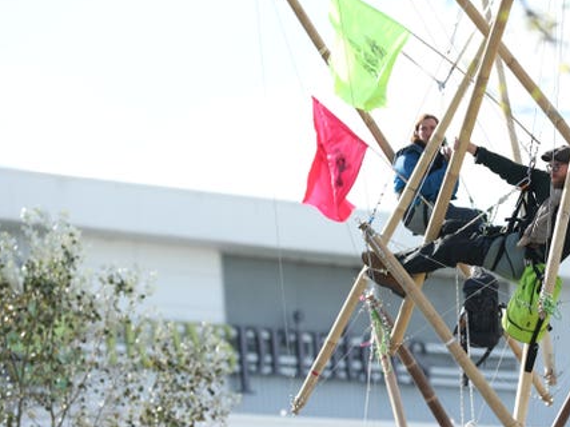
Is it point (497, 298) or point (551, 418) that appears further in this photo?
point (551, 418)

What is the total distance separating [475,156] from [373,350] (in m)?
2.10

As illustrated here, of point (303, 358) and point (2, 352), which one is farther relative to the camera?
point (303, 358)

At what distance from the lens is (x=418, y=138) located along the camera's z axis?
1608 cm

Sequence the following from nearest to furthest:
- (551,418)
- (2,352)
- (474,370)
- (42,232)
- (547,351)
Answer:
(474,370)
(547,351)
(2,352)
(42,232)
(551,418)

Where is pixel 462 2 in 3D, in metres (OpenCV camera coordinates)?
(1.25, -1.49, 15.70)

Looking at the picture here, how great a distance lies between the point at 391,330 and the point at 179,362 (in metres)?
10.8

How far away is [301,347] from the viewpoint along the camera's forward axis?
3836cm

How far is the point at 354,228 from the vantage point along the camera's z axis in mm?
37357

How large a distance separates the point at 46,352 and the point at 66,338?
13.3 inches

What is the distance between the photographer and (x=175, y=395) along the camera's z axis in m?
26.8

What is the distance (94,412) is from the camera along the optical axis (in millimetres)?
27498

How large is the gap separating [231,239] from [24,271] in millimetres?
11712

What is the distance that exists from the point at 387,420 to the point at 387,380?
2166cm

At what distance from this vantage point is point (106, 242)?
3583 centimetres

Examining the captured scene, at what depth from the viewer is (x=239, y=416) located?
35.0m

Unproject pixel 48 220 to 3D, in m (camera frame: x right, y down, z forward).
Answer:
(-3.00, 0.09, 28.50)

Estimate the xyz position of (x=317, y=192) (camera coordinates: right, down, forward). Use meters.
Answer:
(0.24, -0.16, 17.02)

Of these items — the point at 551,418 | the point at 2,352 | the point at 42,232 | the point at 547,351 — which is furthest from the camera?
the point at 551,418

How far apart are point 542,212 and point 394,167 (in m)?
1.50

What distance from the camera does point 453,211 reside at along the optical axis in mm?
16132

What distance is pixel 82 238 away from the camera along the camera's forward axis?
34.7 meters

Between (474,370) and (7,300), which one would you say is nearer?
(474,370)
